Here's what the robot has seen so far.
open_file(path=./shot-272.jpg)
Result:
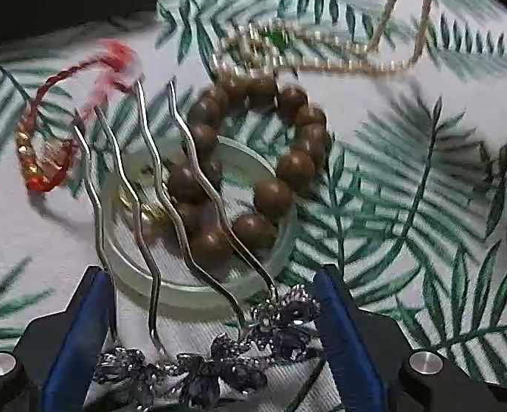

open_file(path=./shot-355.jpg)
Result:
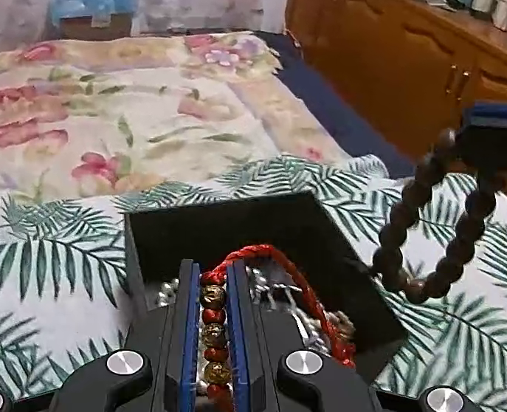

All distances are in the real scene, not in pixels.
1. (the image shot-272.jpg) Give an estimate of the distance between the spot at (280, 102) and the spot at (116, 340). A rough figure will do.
12 cm
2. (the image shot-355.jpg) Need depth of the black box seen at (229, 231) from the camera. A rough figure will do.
30 cm
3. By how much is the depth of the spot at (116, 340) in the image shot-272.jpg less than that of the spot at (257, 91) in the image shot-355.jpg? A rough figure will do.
107 cm
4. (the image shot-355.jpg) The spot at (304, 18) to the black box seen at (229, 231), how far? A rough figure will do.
202 cm
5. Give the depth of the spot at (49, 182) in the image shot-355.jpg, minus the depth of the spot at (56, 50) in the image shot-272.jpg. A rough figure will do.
56 cm
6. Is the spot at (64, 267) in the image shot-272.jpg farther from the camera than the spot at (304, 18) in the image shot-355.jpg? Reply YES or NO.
NO
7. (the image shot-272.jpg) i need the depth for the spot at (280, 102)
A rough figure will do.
20 cm
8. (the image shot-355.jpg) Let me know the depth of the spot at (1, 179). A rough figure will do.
74 cm
